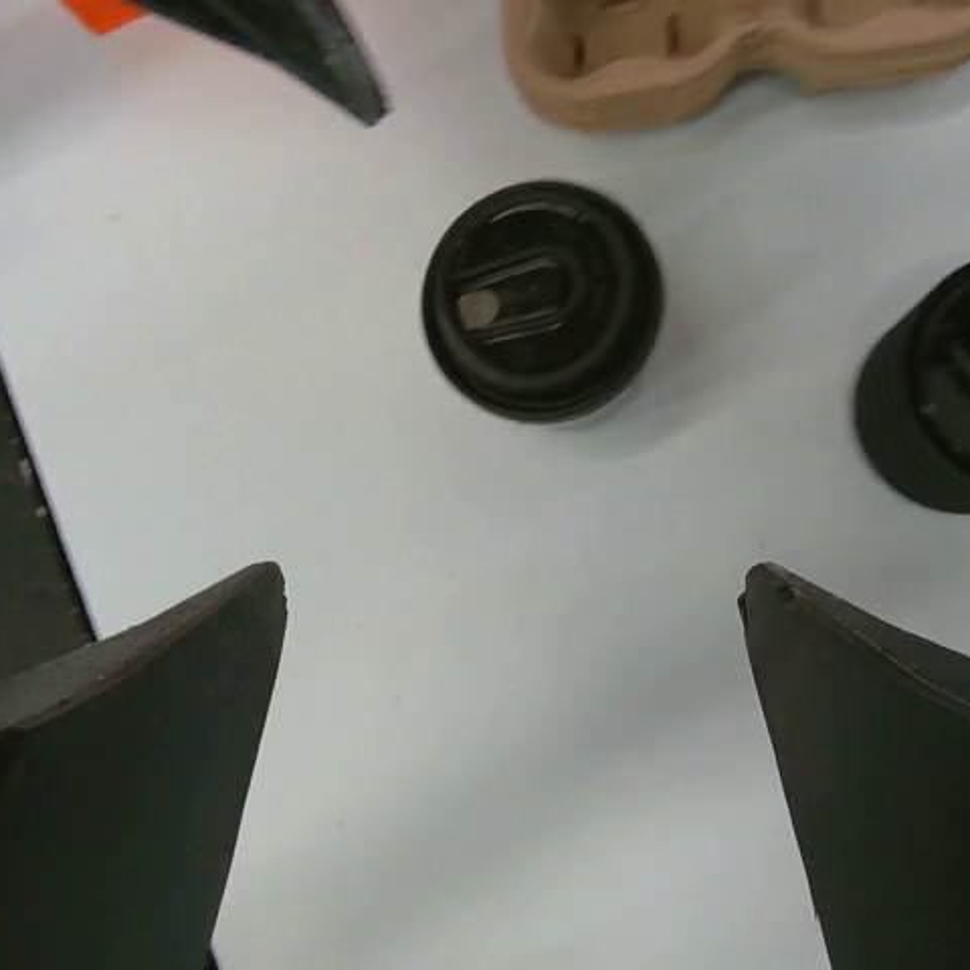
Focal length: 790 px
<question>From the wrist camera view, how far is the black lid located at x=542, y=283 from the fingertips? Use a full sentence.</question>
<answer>The black lid located at x=542, y=283 lies roughly 15.6 cm from the fingertips.</answer>
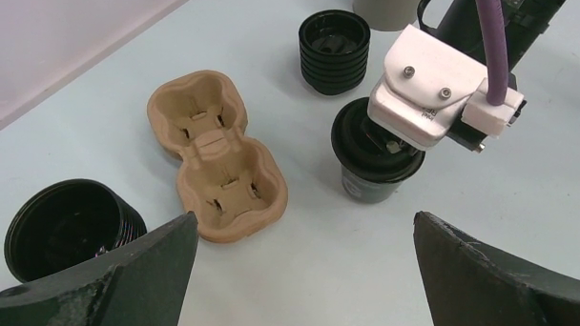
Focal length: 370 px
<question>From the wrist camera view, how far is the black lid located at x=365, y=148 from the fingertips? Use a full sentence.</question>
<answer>The black lid located at x=365, y=148 lies roughly 21.1 cm from the fingertips.</answer>
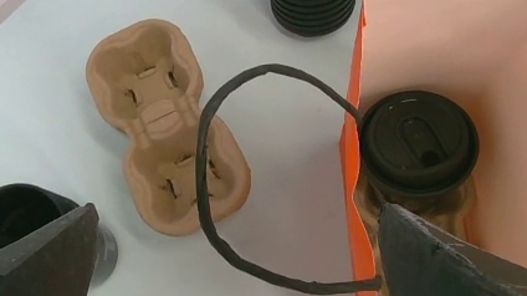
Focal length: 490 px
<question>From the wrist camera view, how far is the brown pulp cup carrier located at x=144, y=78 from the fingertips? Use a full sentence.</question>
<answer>The brown pulp cup carrier located at x=144, y=78 lies roughly 39.0 cm from the fingertips.</answer>
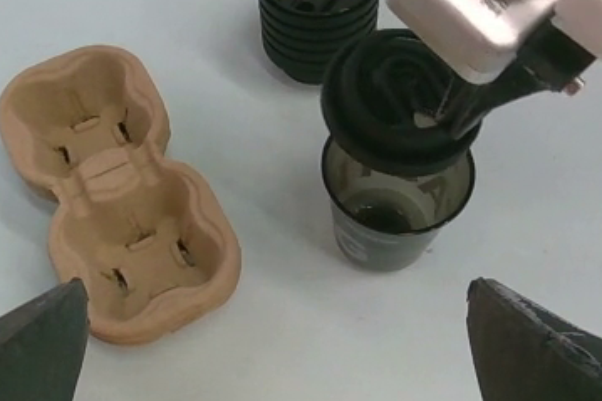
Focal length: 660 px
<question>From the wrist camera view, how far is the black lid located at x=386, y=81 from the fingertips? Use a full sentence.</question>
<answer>The black lid located at x=386, y=81 lies roughly 22.9 cm from the fingertips.</answer>
